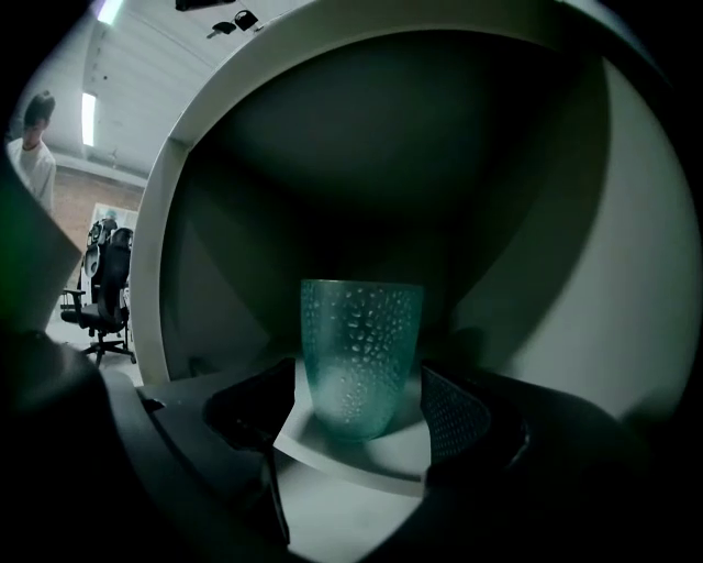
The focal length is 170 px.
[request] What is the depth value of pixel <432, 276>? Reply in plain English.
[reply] Pixel <432, 276> sits about 14.1 in away.
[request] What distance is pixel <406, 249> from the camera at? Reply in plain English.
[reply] Roughly 14.9 in from the viewpoint.
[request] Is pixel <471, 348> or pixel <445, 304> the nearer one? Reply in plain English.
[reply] Pixel <471, 348>, it seems.
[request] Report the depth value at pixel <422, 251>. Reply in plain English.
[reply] It's 14.4 in away.
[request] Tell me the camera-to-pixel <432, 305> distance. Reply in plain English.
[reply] Close to 13.9 in.
